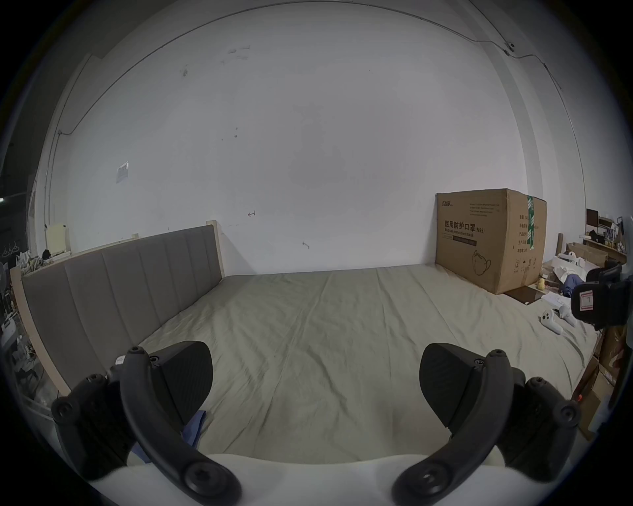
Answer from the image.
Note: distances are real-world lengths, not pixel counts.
measured distance pixel (379, 94) to pixel (216, 265): 159.5 centimeters.
pixel (364, 199) depth (from camera): 111.1 centimeters.
straight-line distance pixel (395, 267) to pixel (364, 199): 47.3 centimeters.
extra camera distance pixel (307, 256) compared to pixel (204, 333): 65.6 centimeters.
estimated 3D distance, pixel (277, 203) to pixel (204, 333): 84.0 centimeters.
